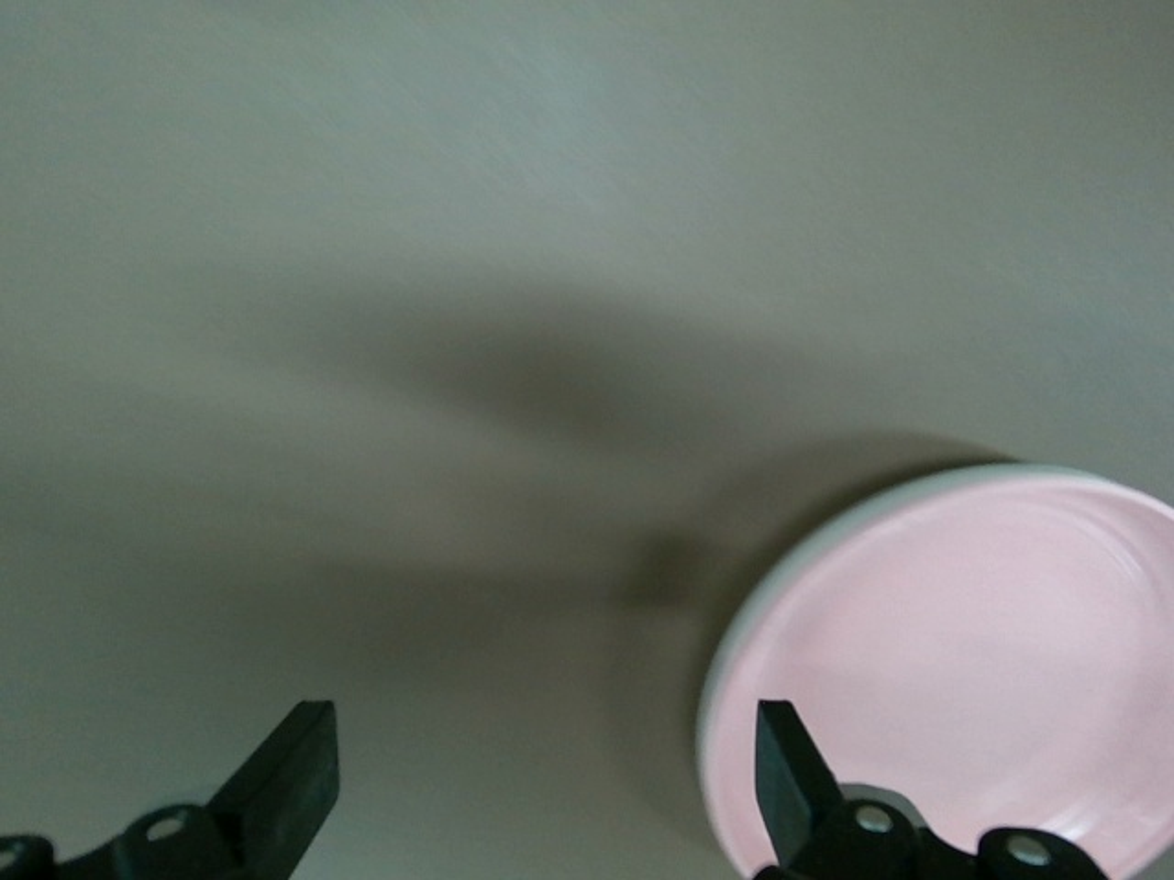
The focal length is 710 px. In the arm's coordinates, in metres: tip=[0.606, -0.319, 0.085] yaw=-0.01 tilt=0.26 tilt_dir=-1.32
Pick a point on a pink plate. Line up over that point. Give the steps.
Pink plate: at (967, 633)
Spot straight below the gripper: (545, 533)
Offset right in the image ≈ 0.154 m
Offset up in the image ≈ -0.041 m
Image right, in the arm's axes = (cos(yaw), sin(yaw)) = (cos(-0.01), sin(-0.01)) = (1.000, -0.010)
Image up, in the arm's axes = (-sin(yaw), cos(yaw)) = (0.010, 1.000)
Move = offset right × image right + offset up × image up = 0.154 × (1.000, -0.010) + (-0.041) × (0.010, 1.000) = (0.154, -0.043) m
New position = tip + move = (0.606, -0.319) + (0.154, -0.043) = (0.760, -0.362) m
Distance to move = √(0.154² + (-0.043)²) = 0.160 m
Lined up to begin with (within 0.02 m)? 0.160 ≥ 0.02, so no
